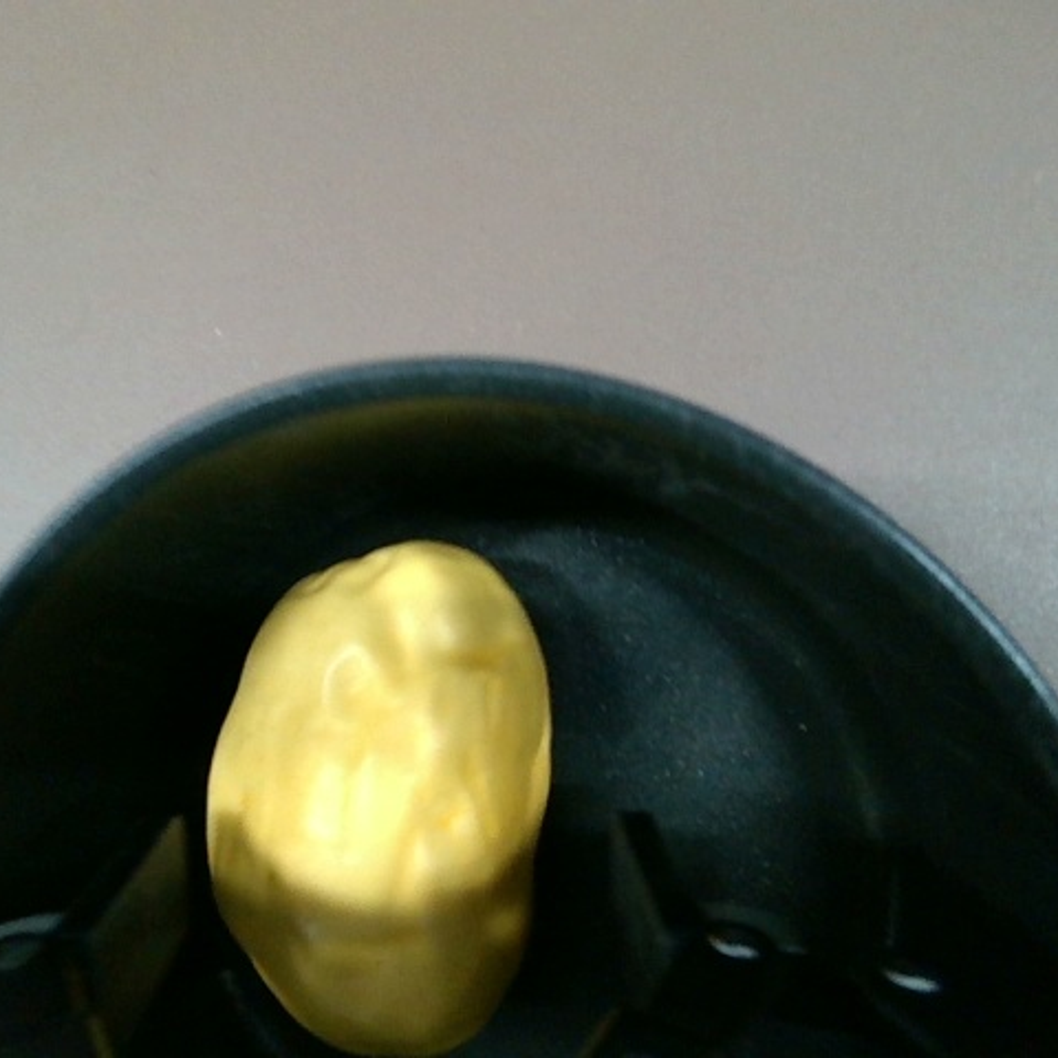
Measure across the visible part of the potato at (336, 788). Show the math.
Physical span ≈ 6.4 cm
Opposite edges: (210, 771), (542, 818)
Span in pixels = √((542 - 210)² + (818 - 771)²) = 335 px
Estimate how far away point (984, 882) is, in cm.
12.8
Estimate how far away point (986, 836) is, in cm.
12.4
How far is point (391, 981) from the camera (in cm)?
14.7
